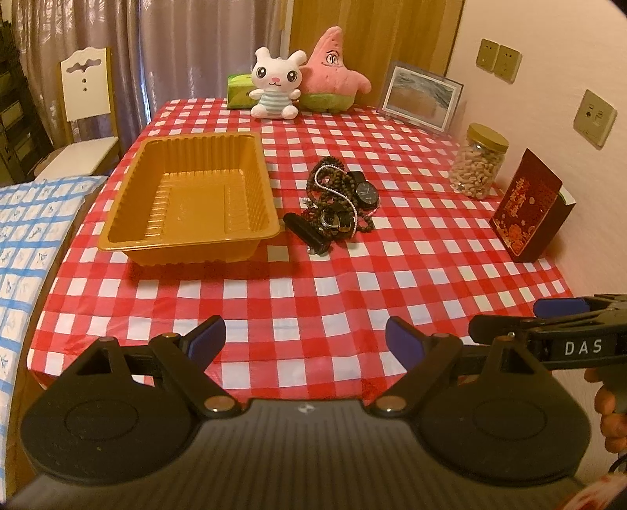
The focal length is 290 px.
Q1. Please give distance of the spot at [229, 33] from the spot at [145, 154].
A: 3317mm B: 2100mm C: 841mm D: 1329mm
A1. D

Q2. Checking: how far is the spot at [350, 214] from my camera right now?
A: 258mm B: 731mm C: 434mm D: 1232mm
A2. C

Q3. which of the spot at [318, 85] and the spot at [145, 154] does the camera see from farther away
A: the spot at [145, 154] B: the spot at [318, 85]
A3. B

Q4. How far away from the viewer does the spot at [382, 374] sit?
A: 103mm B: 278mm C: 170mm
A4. B

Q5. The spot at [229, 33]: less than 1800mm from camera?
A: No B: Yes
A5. B

